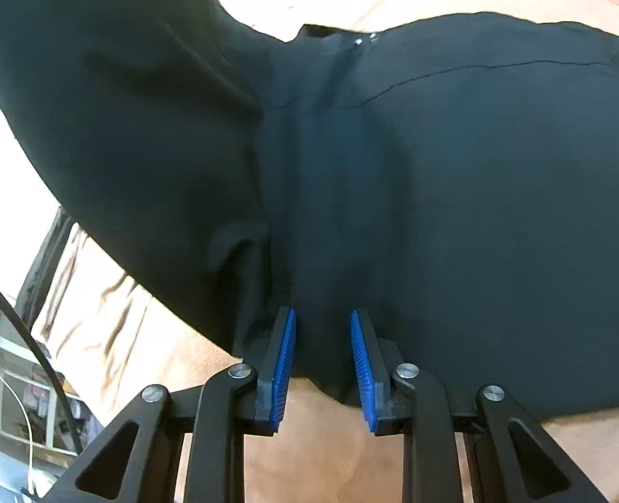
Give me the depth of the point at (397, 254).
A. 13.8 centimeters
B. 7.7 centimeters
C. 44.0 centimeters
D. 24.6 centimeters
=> A. 13.8 centimeters
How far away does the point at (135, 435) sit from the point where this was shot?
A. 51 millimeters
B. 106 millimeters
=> A. 51 millimeters
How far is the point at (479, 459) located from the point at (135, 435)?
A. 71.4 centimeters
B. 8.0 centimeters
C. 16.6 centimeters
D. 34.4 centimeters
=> B. 8.0 centimeters
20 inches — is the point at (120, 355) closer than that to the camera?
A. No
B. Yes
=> B. Yes
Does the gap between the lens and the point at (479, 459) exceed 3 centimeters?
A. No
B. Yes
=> B. Yes
